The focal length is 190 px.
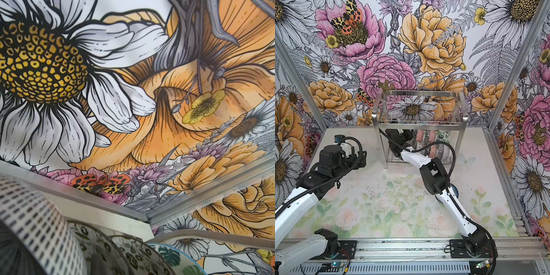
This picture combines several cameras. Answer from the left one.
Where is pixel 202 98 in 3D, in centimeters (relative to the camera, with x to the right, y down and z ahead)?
(8.9, -5.2, 33.2)

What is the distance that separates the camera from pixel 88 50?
197mm

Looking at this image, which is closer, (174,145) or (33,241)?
(33,241)

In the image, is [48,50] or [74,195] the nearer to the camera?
[48,50]

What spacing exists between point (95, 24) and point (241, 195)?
584 mm

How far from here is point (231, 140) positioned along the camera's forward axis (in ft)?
1.556

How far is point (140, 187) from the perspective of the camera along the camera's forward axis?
0.487 metres

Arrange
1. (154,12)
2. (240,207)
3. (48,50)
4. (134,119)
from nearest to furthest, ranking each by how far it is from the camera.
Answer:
(48,50) < (154,12) < (134,119) < (240,207)

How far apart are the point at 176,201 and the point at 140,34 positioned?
0.522m

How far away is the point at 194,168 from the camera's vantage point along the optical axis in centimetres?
52.0

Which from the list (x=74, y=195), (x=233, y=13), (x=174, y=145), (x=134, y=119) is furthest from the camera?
(x=174, y=145)

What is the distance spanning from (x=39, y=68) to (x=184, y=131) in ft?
0.870

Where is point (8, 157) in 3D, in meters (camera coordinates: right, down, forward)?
(-0.191, 0.027, 0.246)

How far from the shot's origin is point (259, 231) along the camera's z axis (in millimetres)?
568

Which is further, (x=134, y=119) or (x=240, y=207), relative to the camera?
(x=240, y=207)

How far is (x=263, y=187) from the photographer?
0.603 meters

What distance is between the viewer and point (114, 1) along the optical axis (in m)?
0.181

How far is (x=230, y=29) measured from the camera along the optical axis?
0.866ft

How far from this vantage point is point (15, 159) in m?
0.254

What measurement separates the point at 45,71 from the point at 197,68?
0.191 m

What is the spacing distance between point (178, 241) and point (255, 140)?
1.093 ft

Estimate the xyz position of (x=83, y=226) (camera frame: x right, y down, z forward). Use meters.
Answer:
(-0.038, 0.060, 0.128)

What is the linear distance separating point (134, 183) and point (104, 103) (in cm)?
25.3
